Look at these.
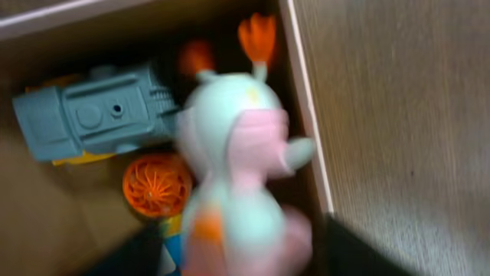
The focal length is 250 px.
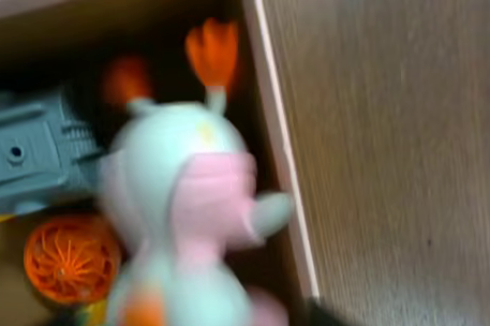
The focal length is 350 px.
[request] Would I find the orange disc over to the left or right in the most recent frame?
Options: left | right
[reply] left
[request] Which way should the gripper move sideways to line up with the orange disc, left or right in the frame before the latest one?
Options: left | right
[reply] left
